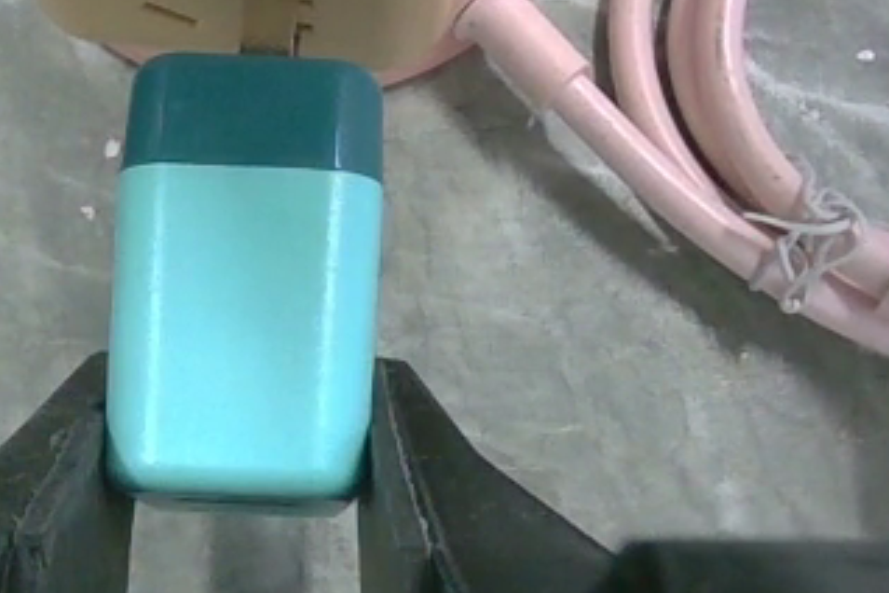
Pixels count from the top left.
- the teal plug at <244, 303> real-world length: 4.5 centimetres
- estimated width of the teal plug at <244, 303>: 2.6 centimetres
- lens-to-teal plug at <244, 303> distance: 11.8 centimetres
